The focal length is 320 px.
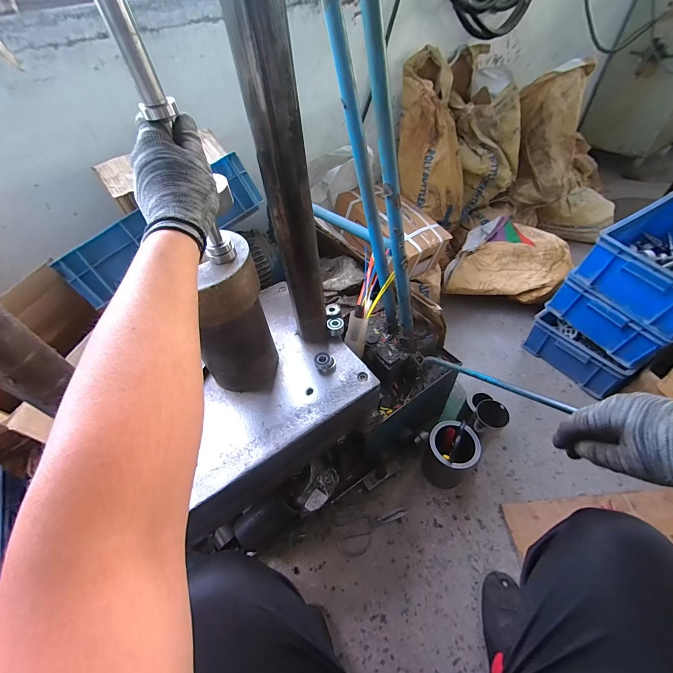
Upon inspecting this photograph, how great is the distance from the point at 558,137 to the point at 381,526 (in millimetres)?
1556

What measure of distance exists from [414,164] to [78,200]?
106.3cm

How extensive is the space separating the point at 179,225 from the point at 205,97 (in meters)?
0.754

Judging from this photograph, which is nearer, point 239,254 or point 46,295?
point 239,254

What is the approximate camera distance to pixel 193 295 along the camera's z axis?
0.296 m

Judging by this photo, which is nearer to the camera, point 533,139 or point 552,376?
point 552,376

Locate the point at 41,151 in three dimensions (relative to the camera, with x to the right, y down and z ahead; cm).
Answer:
(-67.4, -42.3, 73.0)

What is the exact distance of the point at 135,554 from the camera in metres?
0.173

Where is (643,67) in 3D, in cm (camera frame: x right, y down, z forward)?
(159.0, -139.8, 165.5)

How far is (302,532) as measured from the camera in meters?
0.826

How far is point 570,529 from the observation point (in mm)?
425

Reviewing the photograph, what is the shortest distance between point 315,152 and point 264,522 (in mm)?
1121

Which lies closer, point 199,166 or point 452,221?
point 199,166

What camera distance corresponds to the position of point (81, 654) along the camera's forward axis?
141 millimetres

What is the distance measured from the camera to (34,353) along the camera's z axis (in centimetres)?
39.0

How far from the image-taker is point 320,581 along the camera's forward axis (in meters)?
0.768

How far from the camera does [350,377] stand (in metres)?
0.609

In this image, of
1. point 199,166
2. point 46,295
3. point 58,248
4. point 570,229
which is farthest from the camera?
point 570,229

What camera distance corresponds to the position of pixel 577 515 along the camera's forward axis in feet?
1.465

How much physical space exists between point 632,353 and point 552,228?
87.6cm

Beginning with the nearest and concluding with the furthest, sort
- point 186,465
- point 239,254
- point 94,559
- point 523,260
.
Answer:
point 94,559 < point 186,465 < point 239,254 < point 523,260

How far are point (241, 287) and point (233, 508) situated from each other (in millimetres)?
376

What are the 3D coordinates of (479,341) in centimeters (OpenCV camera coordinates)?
(53.7, 2.1, 120.0)
